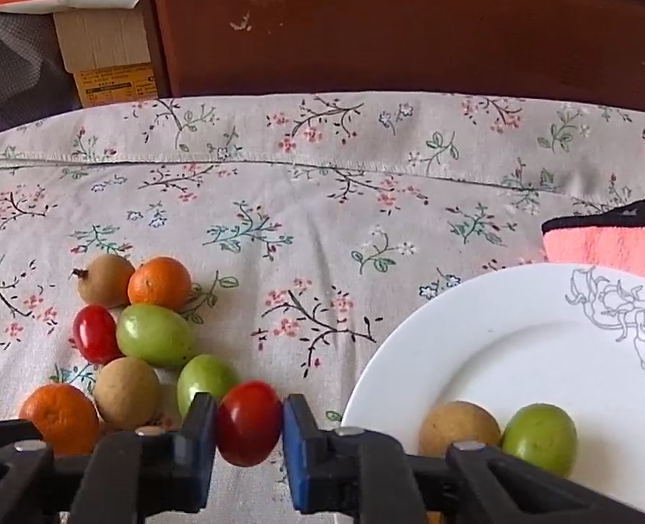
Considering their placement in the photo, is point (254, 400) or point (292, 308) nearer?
point (254, 400)

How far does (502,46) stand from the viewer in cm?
34.9

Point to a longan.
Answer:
(459,429)

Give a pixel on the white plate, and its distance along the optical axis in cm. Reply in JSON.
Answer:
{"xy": [586, 371], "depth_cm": 21.9}

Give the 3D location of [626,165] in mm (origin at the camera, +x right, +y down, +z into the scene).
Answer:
(223, -70, 354)

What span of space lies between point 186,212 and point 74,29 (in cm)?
31.0

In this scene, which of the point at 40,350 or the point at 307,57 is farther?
the point at 307,57

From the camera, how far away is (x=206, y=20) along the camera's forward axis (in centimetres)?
35.6

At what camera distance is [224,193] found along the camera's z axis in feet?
1.102

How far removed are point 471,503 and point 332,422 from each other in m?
0.141

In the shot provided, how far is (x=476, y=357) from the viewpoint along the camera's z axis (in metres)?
0.227

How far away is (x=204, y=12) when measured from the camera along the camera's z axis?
0.352 metres

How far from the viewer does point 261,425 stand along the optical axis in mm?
129

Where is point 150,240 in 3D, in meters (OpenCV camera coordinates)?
(-0.096, -0.013, 0.300)

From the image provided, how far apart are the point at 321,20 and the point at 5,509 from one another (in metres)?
0.353

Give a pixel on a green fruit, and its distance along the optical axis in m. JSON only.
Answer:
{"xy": [540, 437], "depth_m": 0.173}

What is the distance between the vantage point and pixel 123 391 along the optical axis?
200 mm

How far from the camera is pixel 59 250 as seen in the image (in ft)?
0.956

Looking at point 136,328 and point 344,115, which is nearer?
point 136,328

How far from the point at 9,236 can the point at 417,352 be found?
0.828 ft

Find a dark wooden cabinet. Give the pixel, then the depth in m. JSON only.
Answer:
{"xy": [439, 1], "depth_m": 0.332}
